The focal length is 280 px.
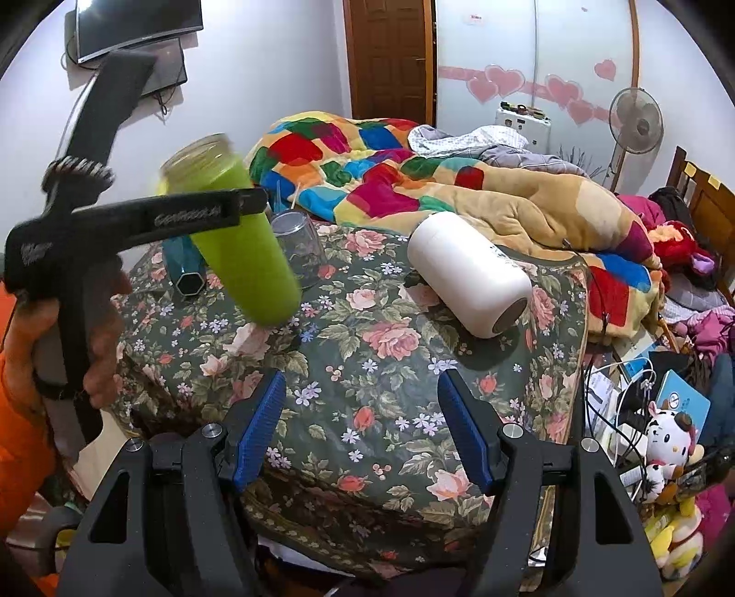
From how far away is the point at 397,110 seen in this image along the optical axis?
7.529ft

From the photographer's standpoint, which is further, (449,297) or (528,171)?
(528,171)

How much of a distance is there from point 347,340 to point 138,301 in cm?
45.6

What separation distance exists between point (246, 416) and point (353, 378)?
0.662 feet

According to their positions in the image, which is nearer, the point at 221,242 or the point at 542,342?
the point at 221,242

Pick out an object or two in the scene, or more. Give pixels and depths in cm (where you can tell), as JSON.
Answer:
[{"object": "floral cloth", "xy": [391, 367], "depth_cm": 27.9}, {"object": "white cup", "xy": [468, 275], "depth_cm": 25.4}, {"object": "green cup", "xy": [234, 239], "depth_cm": 18.2}, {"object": "clear tumbler", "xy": [301, 248]}]

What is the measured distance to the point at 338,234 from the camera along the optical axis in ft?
1.41

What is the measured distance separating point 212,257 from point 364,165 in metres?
0.76

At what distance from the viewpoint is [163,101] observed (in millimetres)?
873

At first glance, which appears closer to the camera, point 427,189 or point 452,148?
point 427,189

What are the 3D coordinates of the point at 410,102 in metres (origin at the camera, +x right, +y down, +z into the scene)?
(0.498, -1.909, 2.174)

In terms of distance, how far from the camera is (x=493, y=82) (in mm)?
1354

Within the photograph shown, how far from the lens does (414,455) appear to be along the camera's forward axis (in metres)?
0.22

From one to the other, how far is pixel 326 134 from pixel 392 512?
1.01 metres

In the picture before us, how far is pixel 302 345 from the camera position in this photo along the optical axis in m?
0.31

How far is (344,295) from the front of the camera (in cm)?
34.7

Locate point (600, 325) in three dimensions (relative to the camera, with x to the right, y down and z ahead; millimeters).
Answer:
(463, 41, 395)

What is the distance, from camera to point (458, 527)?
0.18m
